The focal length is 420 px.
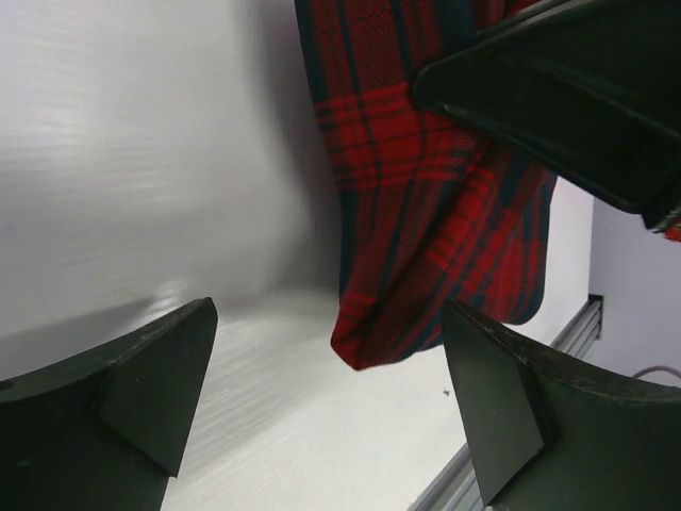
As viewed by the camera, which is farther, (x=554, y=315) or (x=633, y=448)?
(x=554, y=315)

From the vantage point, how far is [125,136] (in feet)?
0.47

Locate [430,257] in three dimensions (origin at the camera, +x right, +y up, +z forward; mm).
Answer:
(33, 2, 160)

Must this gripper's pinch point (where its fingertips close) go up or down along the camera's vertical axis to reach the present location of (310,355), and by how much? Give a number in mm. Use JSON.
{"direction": "down", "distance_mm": 34}

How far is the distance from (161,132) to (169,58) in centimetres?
2.8

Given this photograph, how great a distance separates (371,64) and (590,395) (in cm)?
12.2

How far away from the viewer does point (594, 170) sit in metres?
0.13

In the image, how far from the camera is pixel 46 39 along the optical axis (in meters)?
0.12

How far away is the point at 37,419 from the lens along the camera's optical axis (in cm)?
6.4

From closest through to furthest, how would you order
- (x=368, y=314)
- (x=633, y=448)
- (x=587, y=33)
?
(x=633, y=448), (x=587, y=33), (x=368, y=314)

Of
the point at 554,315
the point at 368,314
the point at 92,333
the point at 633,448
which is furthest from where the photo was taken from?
the point at 554,315

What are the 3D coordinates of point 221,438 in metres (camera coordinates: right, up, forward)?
(-0.054, -0.078, 0.184)

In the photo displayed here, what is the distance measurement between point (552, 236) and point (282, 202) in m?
0.46

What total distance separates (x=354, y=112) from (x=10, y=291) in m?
0.13

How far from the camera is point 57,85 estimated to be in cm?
12.6

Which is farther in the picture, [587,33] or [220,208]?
[220,208]

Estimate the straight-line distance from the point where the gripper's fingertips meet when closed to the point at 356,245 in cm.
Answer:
4.6

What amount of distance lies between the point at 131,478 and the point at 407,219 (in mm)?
116

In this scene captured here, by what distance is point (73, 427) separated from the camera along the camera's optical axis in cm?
7.3

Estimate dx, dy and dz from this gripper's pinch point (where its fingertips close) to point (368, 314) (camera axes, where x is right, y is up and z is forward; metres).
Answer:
(0.016, -0.005, 0.019)

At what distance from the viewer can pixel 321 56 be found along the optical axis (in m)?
0.15

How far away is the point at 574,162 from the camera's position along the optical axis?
0.424 feet

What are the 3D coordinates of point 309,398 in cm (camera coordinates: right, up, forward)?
(-1.9, -7.4, 22.4)

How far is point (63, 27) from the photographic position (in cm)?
12.6

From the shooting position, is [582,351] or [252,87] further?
[582,351]

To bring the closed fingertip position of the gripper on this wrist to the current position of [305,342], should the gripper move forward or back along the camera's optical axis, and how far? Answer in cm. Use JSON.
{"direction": "forward", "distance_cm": 6.9}

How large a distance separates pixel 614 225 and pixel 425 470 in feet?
2.10
